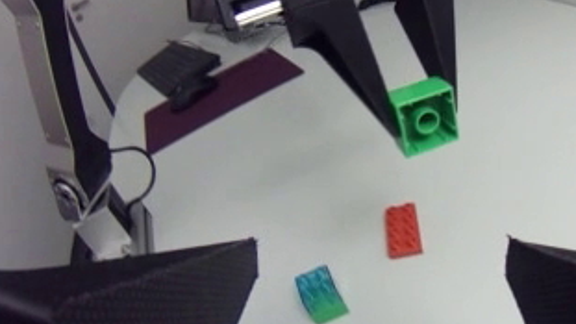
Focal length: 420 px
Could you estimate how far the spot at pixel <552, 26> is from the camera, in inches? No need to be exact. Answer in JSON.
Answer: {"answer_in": 25}
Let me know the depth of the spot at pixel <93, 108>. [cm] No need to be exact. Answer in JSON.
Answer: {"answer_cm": 274}
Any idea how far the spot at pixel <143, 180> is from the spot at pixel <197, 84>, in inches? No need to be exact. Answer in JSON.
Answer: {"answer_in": 12}
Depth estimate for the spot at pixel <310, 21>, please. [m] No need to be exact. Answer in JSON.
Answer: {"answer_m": 0.20}
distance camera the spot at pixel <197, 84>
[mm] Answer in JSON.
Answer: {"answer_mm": 938}
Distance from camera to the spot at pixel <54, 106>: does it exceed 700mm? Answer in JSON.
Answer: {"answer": false}
